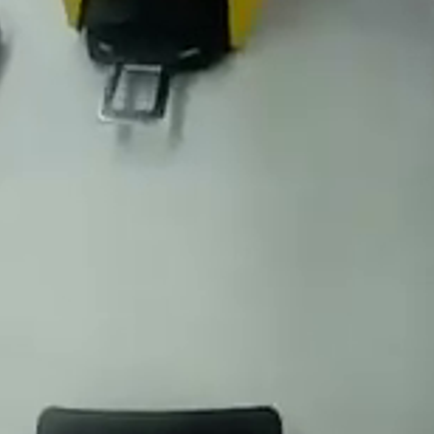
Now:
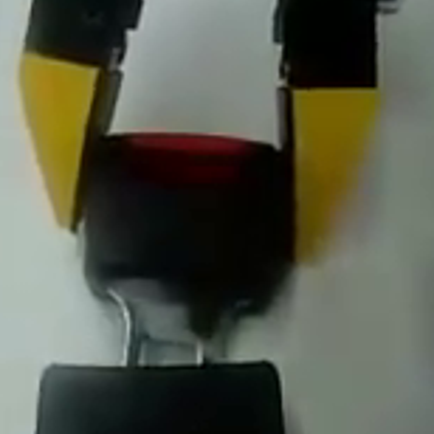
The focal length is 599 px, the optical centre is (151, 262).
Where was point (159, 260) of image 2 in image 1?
moved
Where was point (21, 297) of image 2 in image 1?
out of view
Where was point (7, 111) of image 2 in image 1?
out of view
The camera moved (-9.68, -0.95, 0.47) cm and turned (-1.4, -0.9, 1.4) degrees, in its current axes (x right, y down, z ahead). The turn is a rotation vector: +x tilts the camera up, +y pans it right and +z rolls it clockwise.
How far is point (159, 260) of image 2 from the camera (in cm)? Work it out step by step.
In image 1: it moved, so can't triangulate
Depth ≈ 14.3 cm
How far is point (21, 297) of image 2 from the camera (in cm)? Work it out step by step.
In image 1: out of view, so can't triangulate
Depth ≈ 16.8 cm
